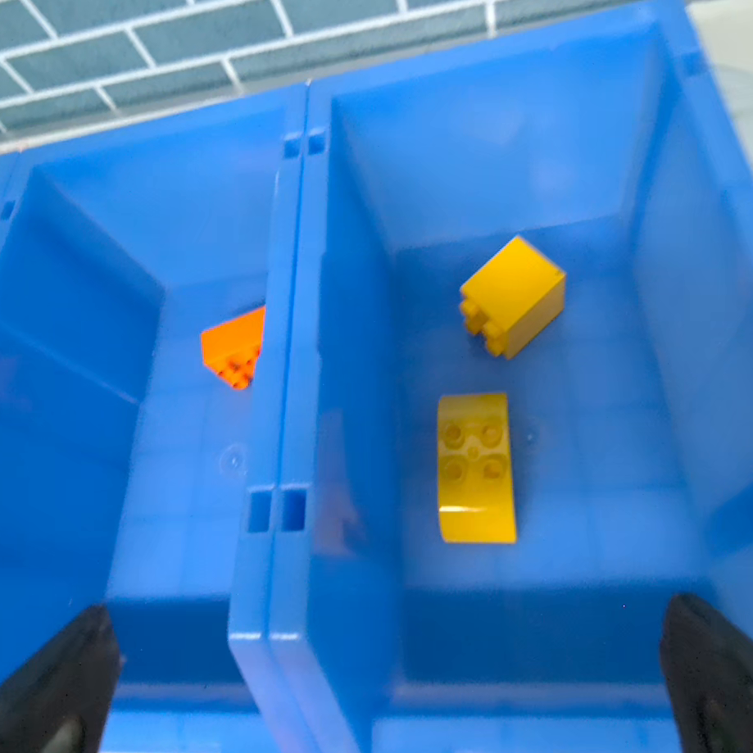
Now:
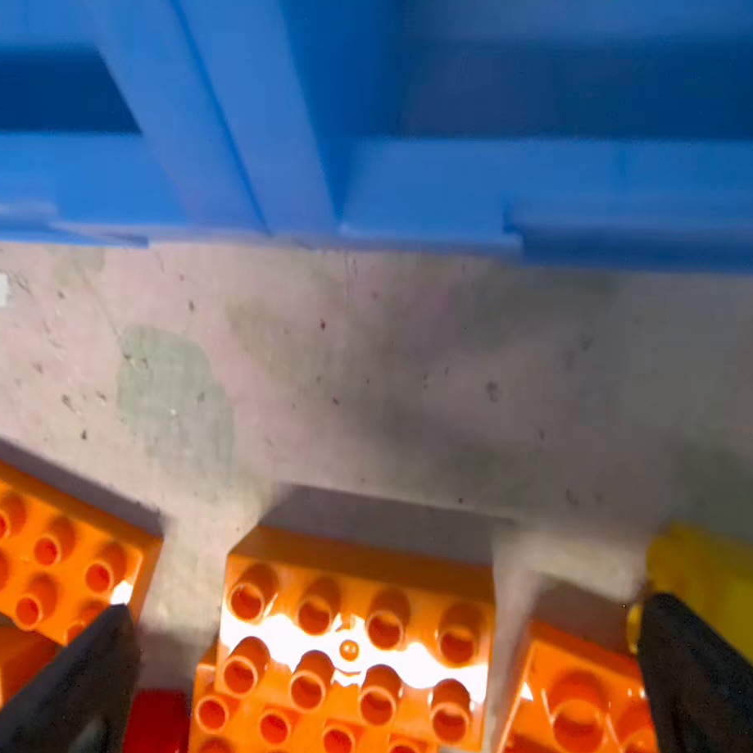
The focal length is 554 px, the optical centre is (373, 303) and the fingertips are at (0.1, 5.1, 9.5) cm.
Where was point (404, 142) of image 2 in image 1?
[397, 718]
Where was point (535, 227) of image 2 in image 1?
out of view
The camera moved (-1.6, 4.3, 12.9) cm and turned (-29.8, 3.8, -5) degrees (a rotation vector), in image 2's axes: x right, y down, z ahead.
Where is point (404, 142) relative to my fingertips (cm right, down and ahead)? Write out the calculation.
In image 1: (397, 718)
Lens distortion: small, but non-square pixels can throw off triangulation
Estimated depth ≈ 8.9 cm
Right of the camera ≈ 0.5 cm
Down from the camera ≈ -2.4 cm
From the fingertips = (right, down, depth) - fingertips = (0.5, -2.4, 8.9) - (0.1, 5.1, 9.5) = (0.4, -7.5, -0.6) cm
Between the fingers? no
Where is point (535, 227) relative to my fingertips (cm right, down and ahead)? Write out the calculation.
In image 1: out of view, so can't triangulate
Estimated depth ≈ 9.0 cm
Right of the camera = (x - centre x) · depth / focal length = (535 - 373) · 9.0 / 554 = 2.6 cm
Down from the camera = (y - centre y) · depth / focal length = (227 - 303) · 9.0 / 554 = -1.2 cm
From the fingertips = (right, down, depth) - fingertips = (2.6, -1.2, 9.0) - (0.1, 5.1, 9.5) = (2.5, -6.3, -0.5) cm
Between the fingers? no
